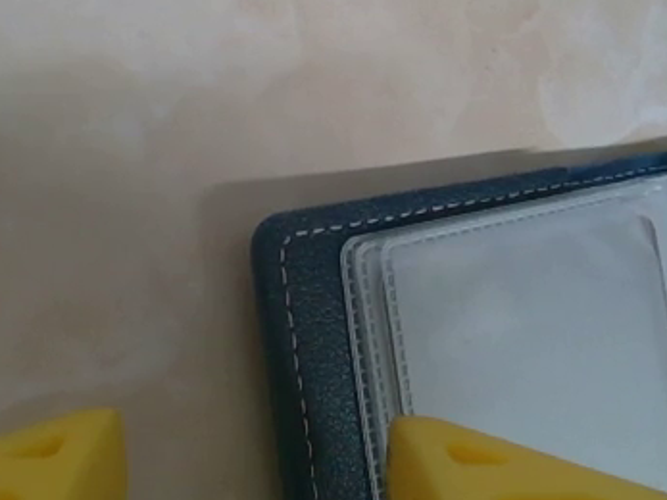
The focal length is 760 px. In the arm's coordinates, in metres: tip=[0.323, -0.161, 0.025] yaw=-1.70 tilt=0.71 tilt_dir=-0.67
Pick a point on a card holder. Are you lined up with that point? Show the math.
Card holder: at (571, 341)
Where the gripper would land, going straight down: (221, 432)
Error right in the image ≈ 0.056 m
Error up in the image ≈ 0.011 m
Image right, in the arm's axes = (cos(yaw), sin(yaw)) = (cos(-1.70), sin(-1.70)) = (-0.129, -0.992)
Image up, in the arm's axes = (-sin(yaw), cos(yaw)) = (0.992, -0.129)
Move = error right * image right + error up * image up = 0.056 * (-0.129, -0.992) + 0.011 * (0.992, -0.129) = (0.004, -0.057) m
New position = tip + move = (0.323, -0.161) + (0.004, -0.057) = (0.327, -0.218) m
Distance to move = sqrt(0.004^2 + (-0.057)^2) = 0.057 m
Lined up (within 0.02 m)? 0.057 >= 0.02, so no
